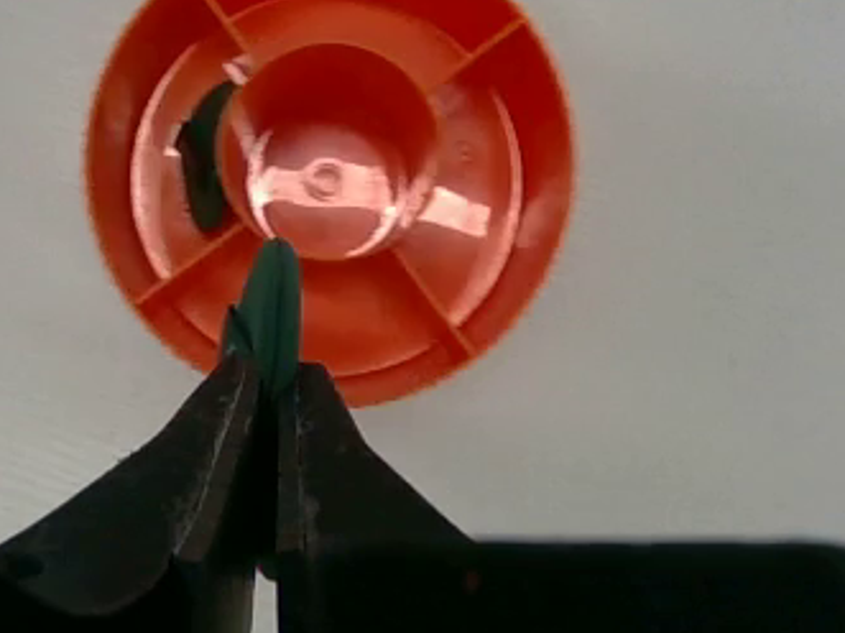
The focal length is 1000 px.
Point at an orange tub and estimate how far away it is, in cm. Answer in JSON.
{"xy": [504, 44], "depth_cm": 30.3}
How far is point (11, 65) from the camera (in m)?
0.393
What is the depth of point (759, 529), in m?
0.387
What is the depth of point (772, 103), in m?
0.392
